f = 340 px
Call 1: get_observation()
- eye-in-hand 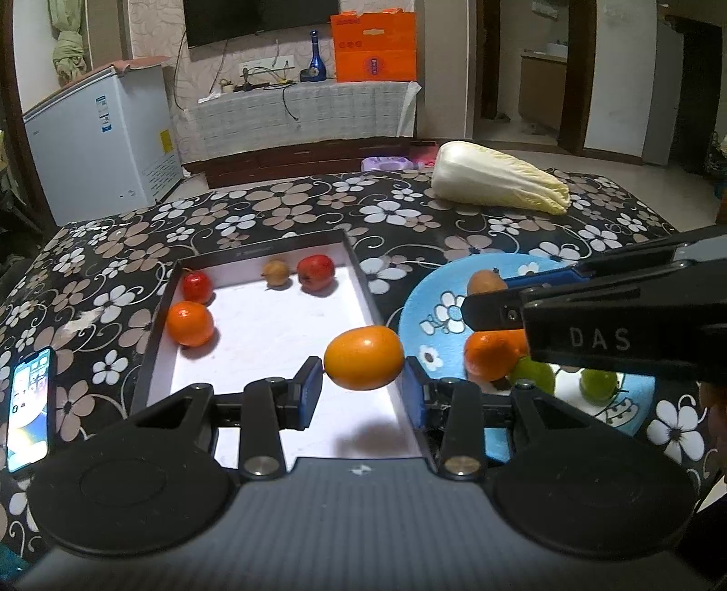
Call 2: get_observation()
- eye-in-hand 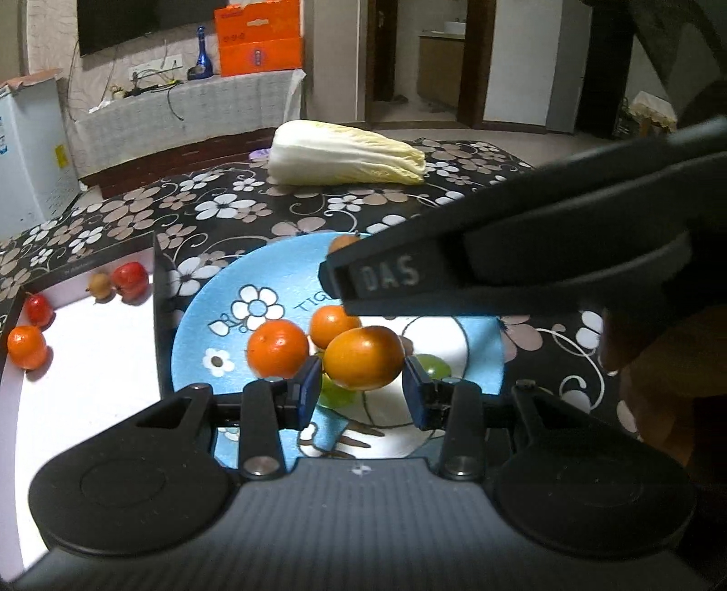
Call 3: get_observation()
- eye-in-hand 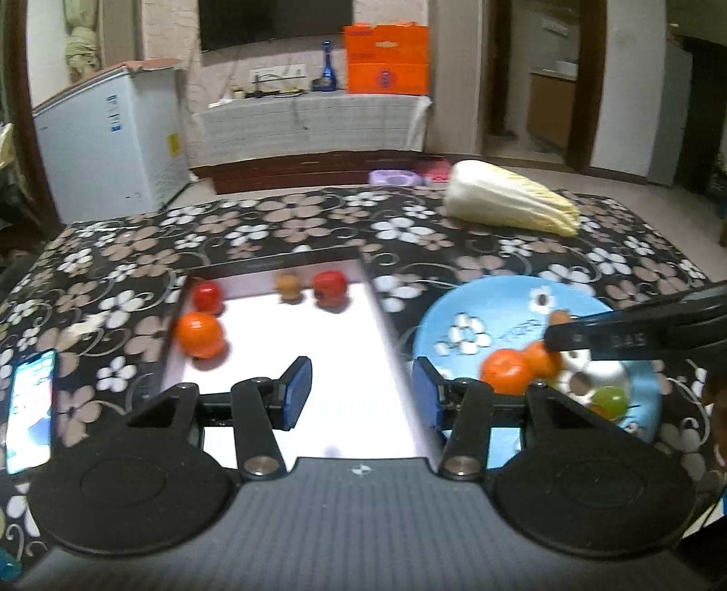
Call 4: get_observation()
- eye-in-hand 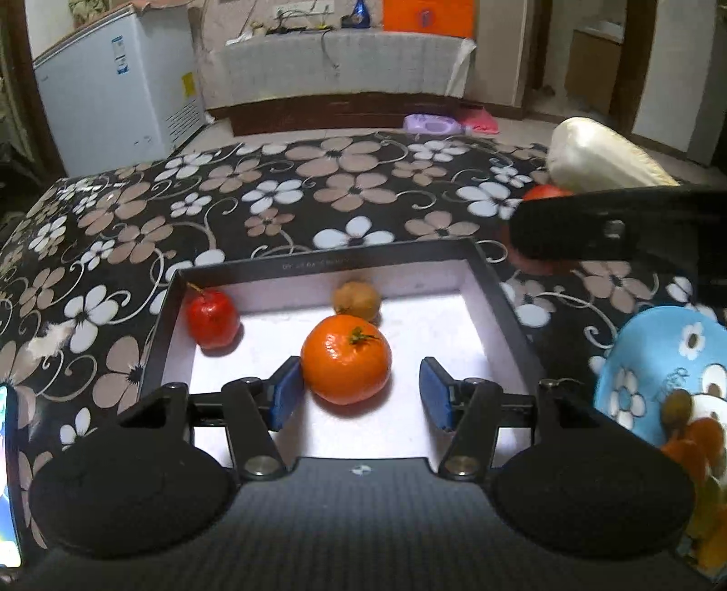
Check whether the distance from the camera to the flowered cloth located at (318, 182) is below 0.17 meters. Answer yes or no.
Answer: No
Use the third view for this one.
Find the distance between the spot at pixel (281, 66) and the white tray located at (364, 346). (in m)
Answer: 2.051 meters
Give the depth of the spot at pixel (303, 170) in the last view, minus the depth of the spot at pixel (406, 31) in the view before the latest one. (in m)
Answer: -0.938 meters
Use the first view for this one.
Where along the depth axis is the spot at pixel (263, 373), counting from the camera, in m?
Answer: 0.245 meters
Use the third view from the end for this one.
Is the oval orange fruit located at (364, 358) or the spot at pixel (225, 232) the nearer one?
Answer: The oval orange fruit located at (364, 358)
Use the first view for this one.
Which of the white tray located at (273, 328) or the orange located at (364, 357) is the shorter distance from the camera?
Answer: The orange
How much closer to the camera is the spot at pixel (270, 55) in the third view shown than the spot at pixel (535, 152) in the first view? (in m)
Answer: 0.522 meters
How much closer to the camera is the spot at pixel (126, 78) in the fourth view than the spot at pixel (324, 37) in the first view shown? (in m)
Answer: 0.531 meters
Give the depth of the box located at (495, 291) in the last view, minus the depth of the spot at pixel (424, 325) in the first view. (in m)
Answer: -0.091 meters
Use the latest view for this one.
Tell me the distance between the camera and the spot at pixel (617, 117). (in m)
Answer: 1.833 meters
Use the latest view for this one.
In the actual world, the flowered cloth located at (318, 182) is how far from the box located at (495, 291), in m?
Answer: 0.215 meters
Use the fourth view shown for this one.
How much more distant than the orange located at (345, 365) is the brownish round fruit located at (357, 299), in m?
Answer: 0.047 meters
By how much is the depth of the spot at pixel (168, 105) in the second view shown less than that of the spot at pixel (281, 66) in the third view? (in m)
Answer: 0.431 meters
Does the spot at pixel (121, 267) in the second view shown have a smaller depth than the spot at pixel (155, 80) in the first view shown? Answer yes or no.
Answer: Yes
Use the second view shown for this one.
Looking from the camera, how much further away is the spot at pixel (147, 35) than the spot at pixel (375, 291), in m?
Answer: 1.158 meters
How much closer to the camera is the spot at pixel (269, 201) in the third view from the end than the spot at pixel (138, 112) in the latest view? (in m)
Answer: 0.805 meters
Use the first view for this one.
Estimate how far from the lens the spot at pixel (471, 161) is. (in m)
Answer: 0.404 meters
